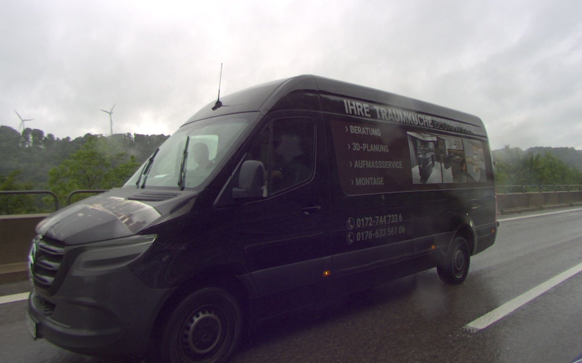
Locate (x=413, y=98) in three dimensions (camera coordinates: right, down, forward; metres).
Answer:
(1.58, -1.03, 5.05)

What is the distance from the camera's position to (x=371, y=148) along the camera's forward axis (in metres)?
4.33

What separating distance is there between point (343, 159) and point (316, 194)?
611 millimetres

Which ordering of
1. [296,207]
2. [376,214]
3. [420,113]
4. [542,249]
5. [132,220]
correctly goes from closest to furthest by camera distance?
[132,220] → [296,207] → [376,214] → [420,113] → [542,249]

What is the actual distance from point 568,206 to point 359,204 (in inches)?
942

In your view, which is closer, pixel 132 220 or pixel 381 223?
pixel 132 220

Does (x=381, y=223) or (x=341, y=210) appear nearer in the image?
(x=341, y=210)

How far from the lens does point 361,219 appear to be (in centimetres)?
408

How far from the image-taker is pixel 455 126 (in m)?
5.92

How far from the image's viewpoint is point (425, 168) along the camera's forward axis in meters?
5.11

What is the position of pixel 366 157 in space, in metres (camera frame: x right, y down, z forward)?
(0.84, -0.26, 4.28)

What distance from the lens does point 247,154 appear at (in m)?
5.23

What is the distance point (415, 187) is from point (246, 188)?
101 inches

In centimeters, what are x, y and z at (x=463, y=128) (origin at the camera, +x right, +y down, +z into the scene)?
(265, -79, 603)

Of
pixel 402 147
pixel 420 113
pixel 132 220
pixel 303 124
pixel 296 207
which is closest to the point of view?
pixel 132 220

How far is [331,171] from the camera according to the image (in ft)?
13.0

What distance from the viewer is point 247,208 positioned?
10.2ft

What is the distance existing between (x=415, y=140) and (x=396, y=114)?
501mm

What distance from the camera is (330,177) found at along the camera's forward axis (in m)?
3.90

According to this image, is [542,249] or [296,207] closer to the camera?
[296,207]

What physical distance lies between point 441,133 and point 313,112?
259 centimetres

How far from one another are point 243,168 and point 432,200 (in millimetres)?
2573

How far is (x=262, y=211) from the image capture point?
322cm
